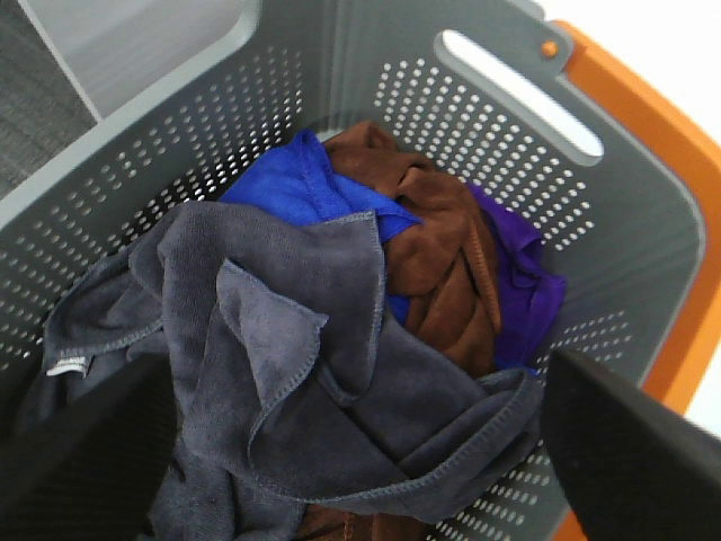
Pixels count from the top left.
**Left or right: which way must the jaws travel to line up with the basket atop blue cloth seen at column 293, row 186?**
left

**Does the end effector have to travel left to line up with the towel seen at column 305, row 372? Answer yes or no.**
Yes.

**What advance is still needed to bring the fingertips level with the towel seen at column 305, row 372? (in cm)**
11.7

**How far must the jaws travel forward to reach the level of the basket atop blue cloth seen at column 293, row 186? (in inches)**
9.6

